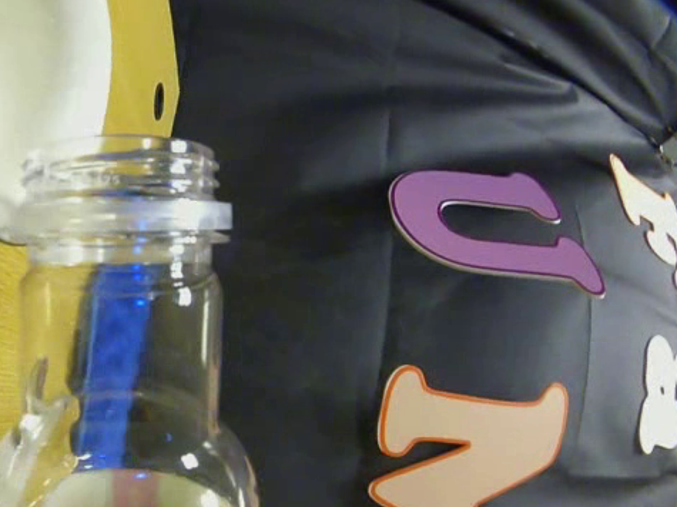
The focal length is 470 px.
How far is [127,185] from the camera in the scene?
0.076 m

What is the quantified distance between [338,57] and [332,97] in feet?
0.325

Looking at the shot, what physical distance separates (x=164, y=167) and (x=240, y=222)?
54.9cm

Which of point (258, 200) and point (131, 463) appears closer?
point (131, 463)

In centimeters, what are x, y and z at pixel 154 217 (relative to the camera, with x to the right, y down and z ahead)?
(-3.2, -0.8, 7.7)

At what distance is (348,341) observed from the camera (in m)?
0.583

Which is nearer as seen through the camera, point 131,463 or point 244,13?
point 131,463

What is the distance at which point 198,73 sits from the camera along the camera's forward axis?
0.701m

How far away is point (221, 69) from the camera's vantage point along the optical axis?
2.333ft

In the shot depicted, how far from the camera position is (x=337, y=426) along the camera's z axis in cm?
54.0

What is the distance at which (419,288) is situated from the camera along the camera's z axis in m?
0.627

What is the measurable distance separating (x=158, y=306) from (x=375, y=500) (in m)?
0.562

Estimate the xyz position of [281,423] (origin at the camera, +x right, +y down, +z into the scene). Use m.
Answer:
(-0.061, 0.236, 0.525)

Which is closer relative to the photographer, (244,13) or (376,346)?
(376,346)

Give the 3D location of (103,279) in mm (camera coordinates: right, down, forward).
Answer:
(-42, 5, 74)

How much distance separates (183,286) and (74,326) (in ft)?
0.075

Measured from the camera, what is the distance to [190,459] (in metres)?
0.079

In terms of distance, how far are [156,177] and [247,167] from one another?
597 millimetres

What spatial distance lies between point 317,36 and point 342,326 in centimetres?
55.5

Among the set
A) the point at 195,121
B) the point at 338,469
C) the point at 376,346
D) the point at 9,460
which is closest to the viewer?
the point at 9,460

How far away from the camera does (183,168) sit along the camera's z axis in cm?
8.2

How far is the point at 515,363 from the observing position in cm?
63.0

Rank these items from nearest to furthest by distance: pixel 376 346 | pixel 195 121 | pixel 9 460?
pixel 9 460
pixel 376 346
pixel 195 121
